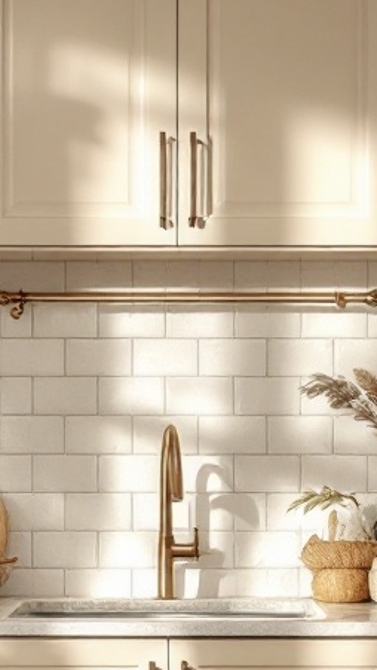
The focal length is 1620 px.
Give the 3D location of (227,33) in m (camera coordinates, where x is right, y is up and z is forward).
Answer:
(0.09, 0.71, 3.95)

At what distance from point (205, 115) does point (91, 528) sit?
110 cm

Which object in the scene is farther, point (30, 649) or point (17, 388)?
point (17, 388)

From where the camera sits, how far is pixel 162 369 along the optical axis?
425 cm

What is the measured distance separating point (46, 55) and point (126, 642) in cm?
141

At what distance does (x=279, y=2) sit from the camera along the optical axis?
3.97 metres

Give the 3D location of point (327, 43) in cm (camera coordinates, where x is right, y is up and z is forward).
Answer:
(33, 69, 397)

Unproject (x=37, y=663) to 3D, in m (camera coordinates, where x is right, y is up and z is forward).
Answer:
(-0.34, -0.73, 3.57)

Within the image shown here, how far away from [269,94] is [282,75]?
56 millimetres

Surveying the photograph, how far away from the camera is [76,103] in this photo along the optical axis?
393 centimetres

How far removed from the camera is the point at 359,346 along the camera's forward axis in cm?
427

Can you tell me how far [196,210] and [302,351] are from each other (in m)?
0.55

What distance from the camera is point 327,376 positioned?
4.25 metres

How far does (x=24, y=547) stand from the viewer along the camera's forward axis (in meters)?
4.20

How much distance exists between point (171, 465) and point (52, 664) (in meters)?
0.69

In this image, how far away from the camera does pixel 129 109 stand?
3.94 m

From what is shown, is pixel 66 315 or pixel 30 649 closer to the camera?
pixel 30 649

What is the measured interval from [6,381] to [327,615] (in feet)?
3.56

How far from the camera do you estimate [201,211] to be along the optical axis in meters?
3.92

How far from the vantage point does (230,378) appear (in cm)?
425
